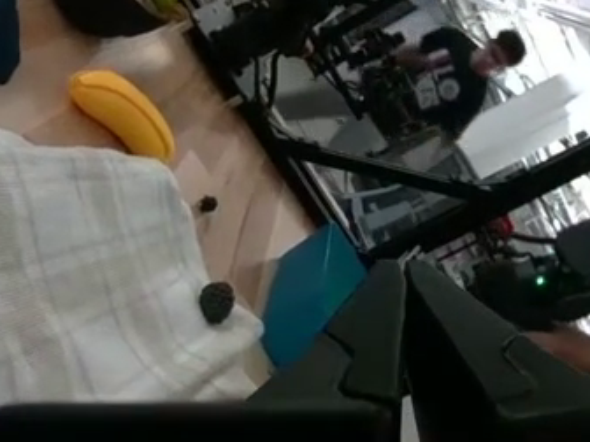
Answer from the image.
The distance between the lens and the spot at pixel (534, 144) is 3896 mm.
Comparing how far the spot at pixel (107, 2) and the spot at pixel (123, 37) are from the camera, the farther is the spot at pixel (123, 37).
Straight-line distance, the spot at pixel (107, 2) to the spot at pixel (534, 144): 3932 mm.
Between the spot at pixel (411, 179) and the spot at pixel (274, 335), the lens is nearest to the spot at pixel (274, 335).
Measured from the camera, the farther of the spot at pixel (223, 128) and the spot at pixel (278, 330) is the spot at pixel (223, 128).
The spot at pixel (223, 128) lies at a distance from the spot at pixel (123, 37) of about 168 mm.
